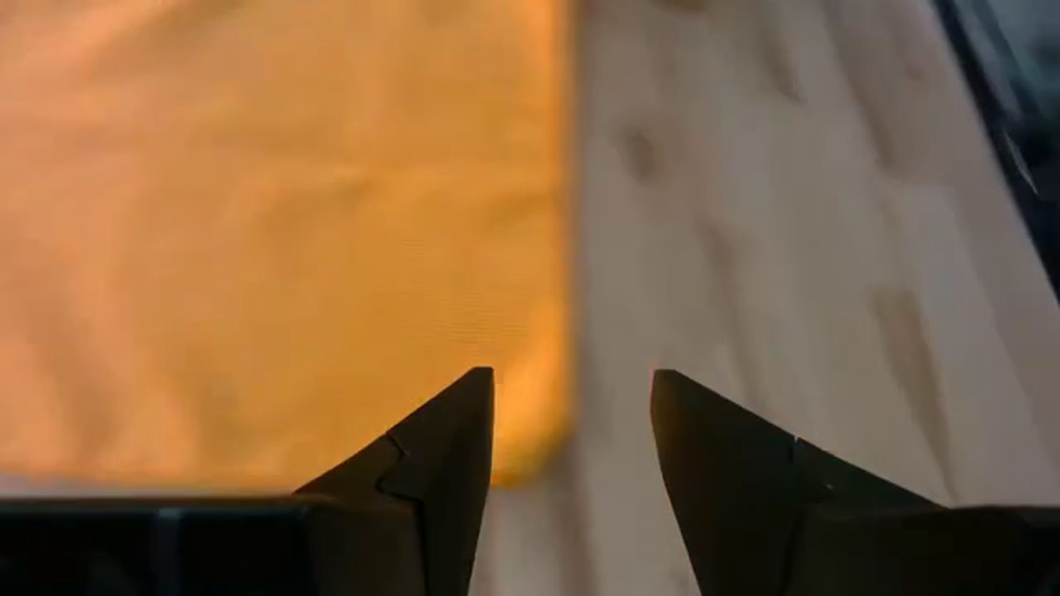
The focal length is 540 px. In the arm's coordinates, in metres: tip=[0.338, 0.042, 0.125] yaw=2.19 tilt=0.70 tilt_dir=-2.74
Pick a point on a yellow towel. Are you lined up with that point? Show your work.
Yellow towel: at (282, 168)
Going straight down, the gripper lands at: (502, 445)
Gap right in the image ≈ -0.108 m
Gap up in the image ≈ 0.125 m
Image right, in the arm's axes = (cos(yaw), sin(yaw)) = (cos(2.19), sin(2.19)) = (-0.580, 0.814)
Image up, in the arm's axes = (-sin(yaw), cos(yaw)) = (-0.814, -0.580)
Move = gap right × image right + gap up × image up = -0.108 × (-0.580, 0.814) + 0.125 × (-0.814, -0.580) = (-0.039, -0.160) m
Goal = tip + move = (0.338, 0.042) + (-0.039, -0.160) = (0.299, -0.118) m
Distance to move = √((-0.039)² + (-0.160)²) = 0.165 m
Lined up (within 0.02 m)? 0.165 ≥ 0.02, so no
